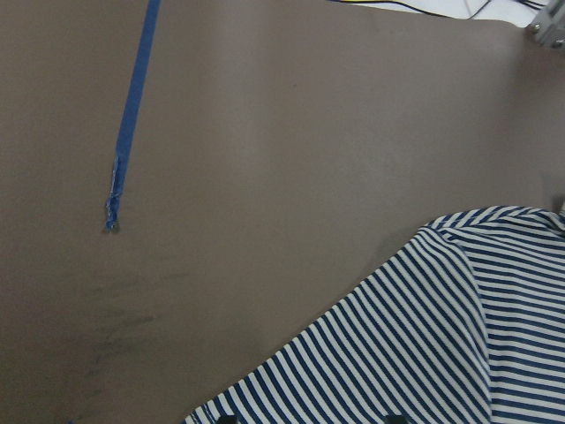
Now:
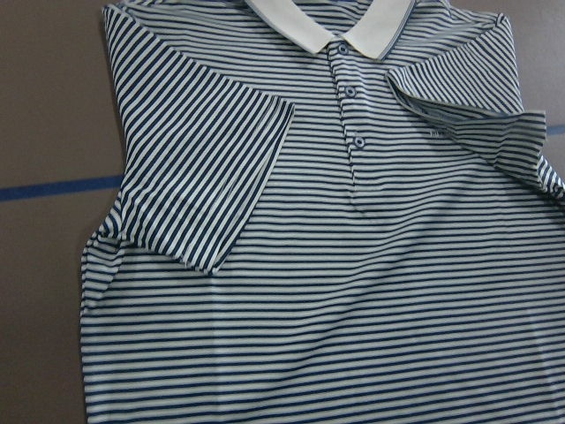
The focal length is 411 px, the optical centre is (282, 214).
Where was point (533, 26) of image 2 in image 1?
out of view
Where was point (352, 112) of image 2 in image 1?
out of view
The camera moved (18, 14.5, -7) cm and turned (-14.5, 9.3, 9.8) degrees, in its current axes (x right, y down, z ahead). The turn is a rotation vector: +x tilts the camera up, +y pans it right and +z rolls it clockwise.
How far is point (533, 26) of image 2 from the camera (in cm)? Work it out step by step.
In image 1: out of view, so can't triangulate
Depth by eye: about 46.3 cm
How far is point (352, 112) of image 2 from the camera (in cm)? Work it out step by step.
In image 1: out of view, so can't triangulate
Depth by eye: about 37.4 cm
